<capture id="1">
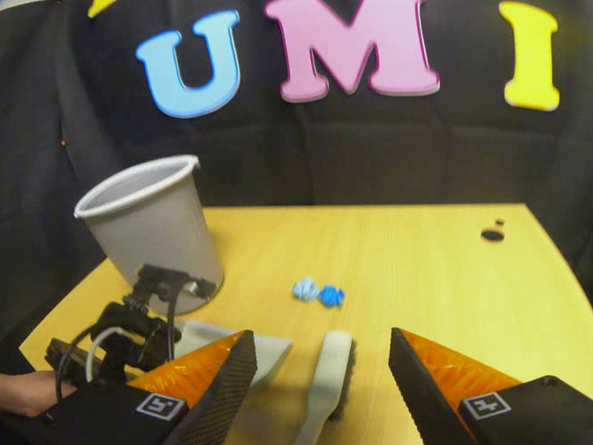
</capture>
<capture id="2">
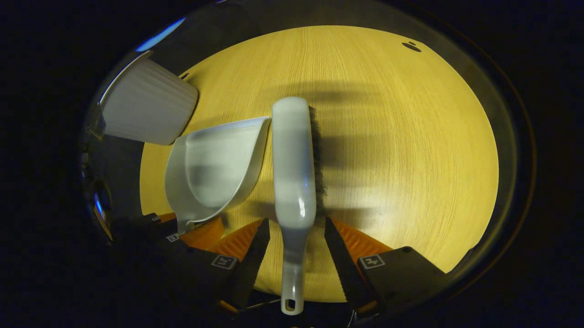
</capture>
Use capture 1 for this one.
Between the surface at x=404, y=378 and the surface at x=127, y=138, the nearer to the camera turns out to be the surface at x=404, y=378.
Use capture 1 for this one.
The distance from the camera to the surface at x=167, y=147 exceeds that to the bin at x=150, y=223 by 0.362 metres.
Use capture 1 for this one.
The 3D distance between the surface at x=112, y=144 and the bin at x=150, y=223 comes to 0.649 metres.
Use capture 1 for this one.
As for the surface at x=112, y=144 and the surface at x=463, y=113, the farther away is the surface at x=112, y=144.
